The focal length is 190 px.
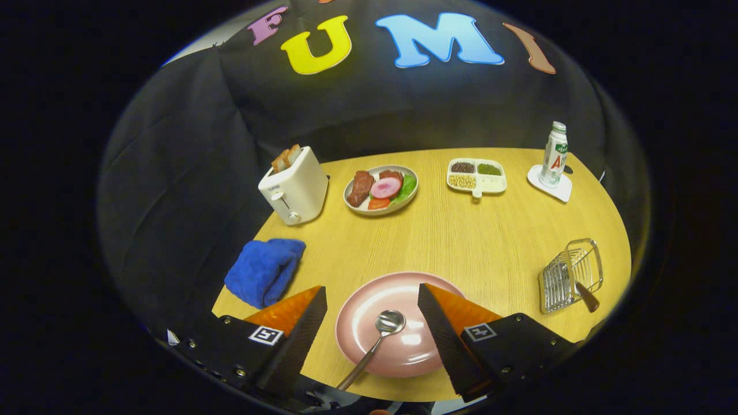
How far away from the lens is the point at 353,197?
1.567ft

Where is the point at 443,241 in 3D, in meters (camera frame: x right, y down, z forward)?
(0.132, 0.057, 0.337)

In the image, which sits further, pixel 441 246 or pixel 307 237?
pixel 307 237

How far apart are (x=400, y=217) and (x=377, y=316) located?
247 mm

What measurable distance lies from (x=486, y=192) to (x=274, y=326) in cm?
47.7

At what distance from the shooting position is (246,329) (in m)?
0.059

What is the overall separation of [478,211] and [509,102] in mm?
483

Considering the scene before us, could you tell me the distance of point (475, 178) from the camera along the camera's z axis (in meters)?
0.433

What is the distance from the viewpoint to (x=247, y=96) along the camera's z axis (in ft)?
1.813

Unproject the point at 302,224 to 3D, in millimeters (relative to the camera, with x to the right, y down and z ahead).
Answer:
(-194, 30, 492)

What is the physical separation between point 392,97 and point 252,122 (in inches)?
26.96

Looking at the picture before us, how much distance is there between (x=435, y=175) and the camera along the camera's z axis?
0.512 meters

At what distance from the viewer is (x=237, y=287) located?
289 millimetres

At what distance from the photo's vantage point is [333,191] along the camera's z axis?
22.99 inches

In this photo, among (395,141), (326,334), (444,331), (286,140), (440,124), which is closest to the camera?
(444,331)

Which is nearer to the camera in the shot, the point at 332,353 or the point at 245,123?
the point at 332,353

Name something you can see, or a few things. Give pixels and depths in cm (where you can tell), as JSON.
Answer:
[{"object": "divided snack tray", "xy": [477, 176], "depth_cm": 43.3}, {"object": "white toaster", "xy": [293, 187], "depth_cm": 41.4}, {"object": "white coaster", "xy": [561, 191]}, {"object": "wooden table", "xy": [490, 242], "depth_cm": 29.9}, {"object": "brown handle", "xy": [586, 297]}, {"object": "spoon", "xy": [377, 340], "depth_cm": 22.1}]

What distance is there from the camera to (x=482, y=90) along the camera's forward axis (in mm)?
397
